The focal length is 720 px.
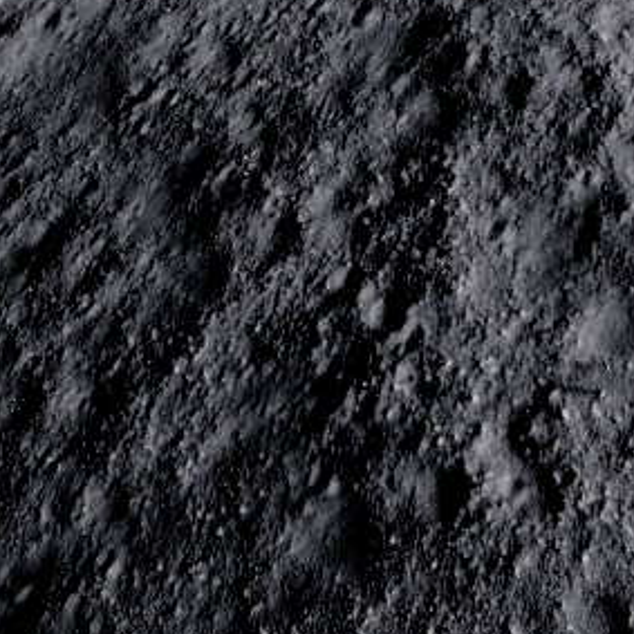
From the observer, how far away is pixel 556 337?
28.8 ft

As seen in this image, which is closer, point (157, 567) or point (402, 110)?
point (157, 567)

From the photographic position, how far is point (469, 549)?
8.26 m

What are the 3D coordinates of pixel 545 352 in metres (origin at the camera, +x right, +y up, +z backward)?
(2.83, -0.39, -8.75)

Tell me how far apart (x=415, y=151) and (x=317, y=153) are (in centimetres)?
150

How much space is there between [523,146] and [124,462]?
22.4 ft

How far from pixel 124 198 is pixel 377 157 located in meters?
3.97

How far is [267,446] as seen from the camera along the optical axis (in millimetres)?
9293

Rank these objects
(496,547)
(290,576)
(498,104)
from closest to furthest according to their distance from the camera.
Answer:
(496,547)
(290,576)
(498,104)

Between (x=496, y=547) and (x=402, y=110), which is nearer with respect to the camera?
(x=496, y=547)

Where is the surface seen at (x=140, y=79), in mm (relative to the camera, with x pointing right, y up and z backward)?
(-2967, 4079, -11959)

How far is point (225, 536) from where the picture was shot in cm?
910

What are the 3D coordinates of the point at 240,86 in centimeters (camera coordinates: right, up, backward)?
(-122, 382, -1141)

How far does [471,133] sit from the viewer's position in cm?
1009

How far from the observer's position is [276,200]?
34.4 feet

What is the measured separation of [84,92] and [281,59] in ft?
11.4

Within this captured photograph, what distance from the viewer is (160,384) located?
10.0 metres

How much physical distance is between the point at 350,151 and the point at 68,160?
4.69 metres

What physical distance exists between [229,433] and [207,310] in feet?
5.69

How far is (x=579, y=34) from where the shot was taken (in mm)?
10240

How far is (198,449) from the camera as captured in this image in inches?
376

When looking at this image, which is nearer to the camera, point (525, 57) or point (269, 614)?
point (269, 614)

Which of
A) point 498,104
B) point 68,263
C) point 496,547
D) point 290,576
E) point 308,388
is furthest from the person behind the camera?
point 68,263
